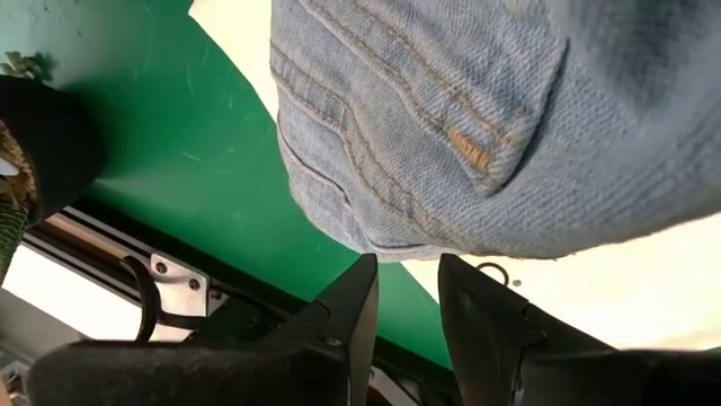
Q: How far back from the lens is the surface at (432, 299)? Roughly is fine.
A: 23 cm.
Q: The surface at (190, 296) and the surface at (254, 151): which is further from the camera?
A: The surface at (190, 296).
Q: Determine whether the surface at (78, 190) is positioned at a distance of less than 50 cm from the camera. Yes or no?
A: Yes.
